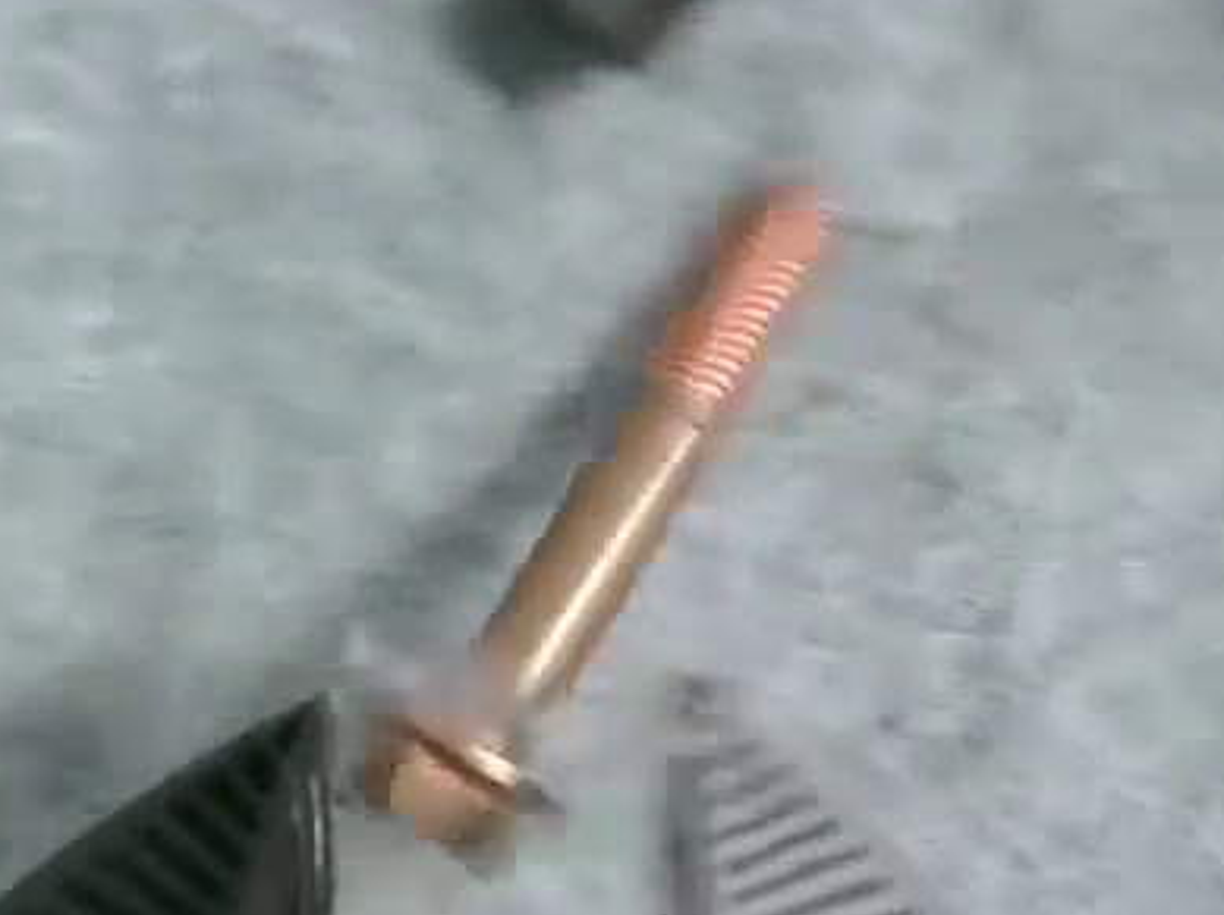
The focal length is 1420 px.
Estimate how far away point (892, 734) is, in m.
0.162
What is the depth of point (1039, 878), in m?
0.168
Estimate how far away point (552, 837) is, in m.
0.171
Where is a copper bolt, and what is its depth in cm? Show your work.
Location: (448, 775)
Edge pixels: (418, 826), (790, 188)
Apparent span = sqrt((790 - 418)^2 + (826 - 188)^2) = 739 px
Actual span ≈ 7.3 cm
Distance from the camera = focal length * actual span / apparent span = 1420 * 7.3 / 739 = 14.0 cm
